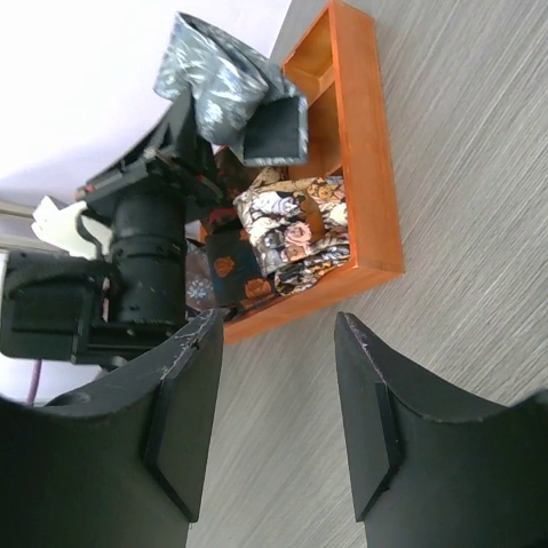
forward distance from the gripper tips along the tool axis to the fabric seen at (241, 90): 25 centimeters
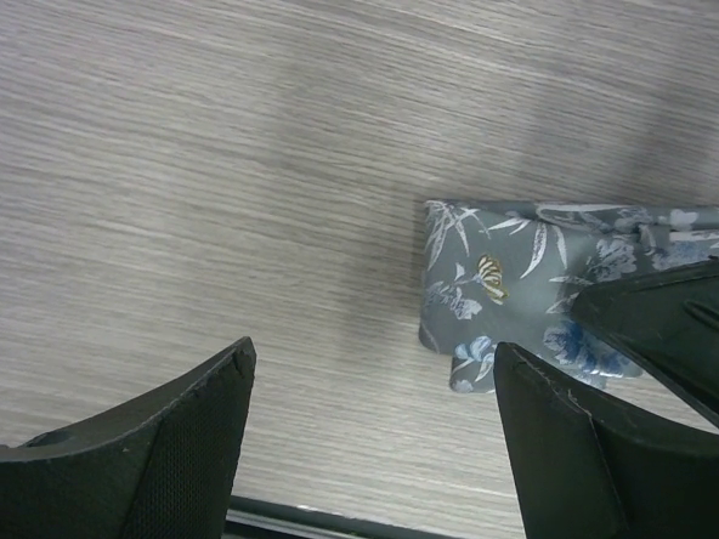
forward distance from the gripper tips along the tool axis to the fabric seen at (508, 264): 4 centimeters
